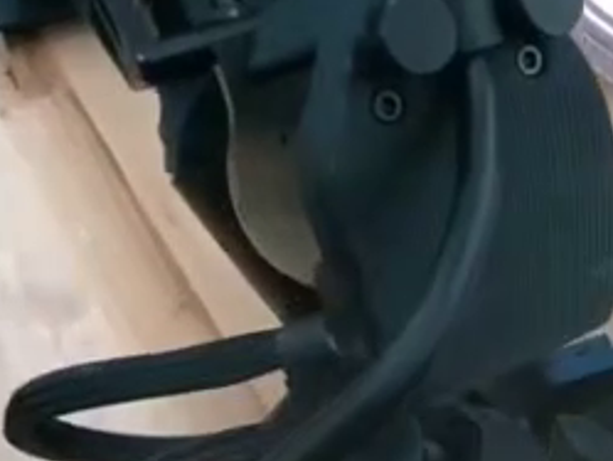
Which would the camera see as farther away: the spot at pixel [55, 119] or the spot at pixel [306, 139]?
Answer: The spot at pixel [55, 119].
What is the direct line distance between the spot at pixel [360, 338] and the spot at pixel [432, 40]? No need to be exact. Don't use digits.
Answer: Five centimetres.
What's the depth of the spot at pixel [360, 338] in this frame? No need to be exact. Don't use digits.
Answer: Thirteen centimetres.
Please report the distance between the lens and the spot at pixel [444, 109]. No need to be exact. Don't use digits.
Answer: Thirteen centimetres.
